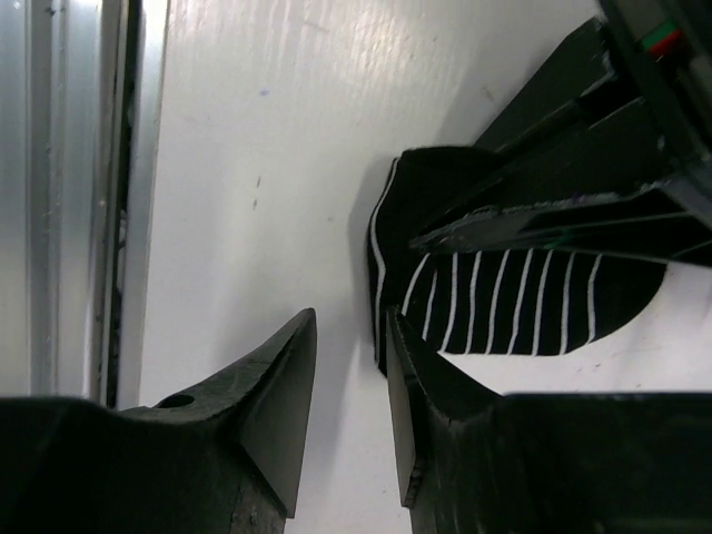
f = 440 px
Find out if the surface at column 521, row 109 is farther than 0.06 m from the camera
Yes.
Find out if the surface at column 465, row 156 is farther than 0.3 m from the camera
No.
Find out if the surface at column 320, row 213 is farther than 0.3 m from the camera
No.
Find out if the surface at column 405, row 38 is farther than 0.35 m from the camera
No.
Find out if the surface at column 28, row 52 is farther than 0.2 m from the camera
No.
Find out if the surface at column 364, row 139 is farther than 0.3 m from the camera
No.
